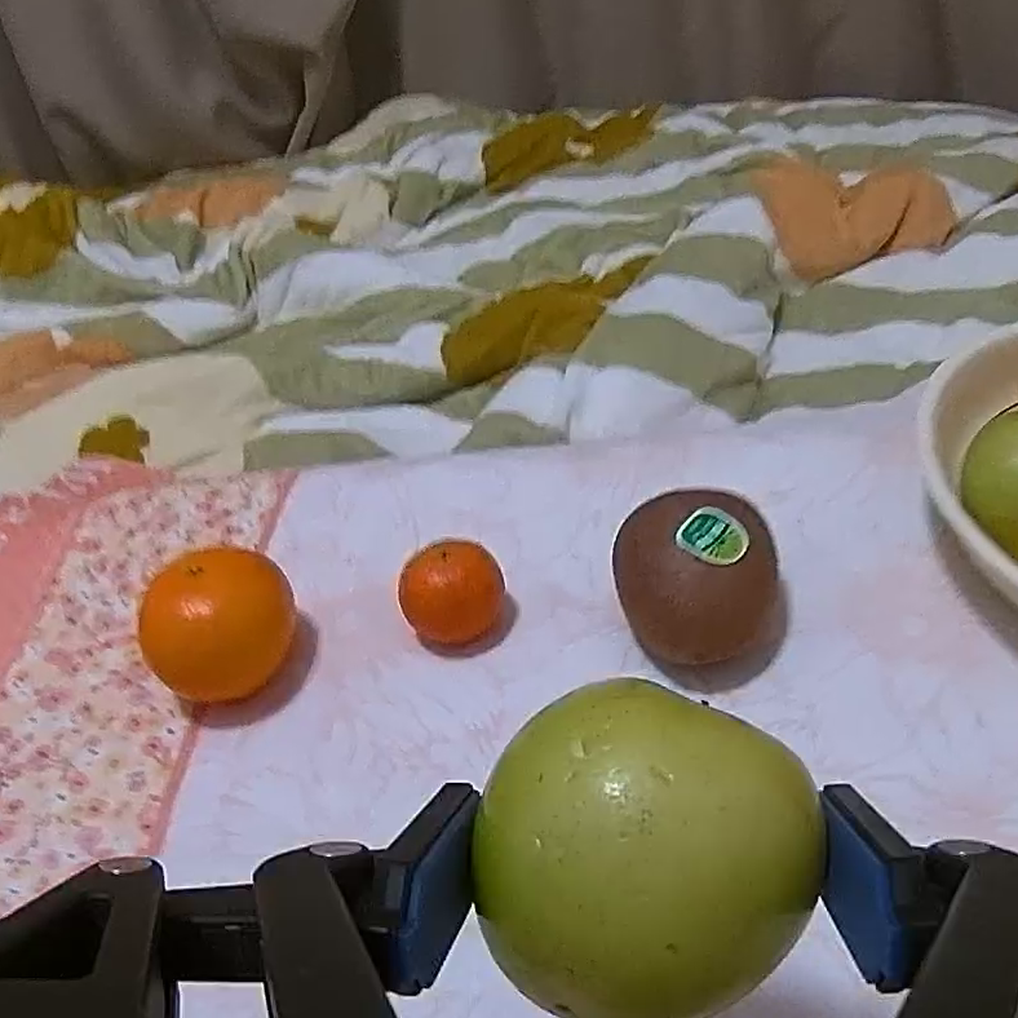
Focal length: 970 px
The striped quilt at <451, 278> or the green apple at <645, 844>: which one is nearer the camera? The green apple, I think.
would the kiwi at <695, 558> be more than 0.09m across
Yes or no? No
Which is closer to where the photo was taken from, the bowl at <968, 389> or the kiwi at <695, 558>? The kiwi.
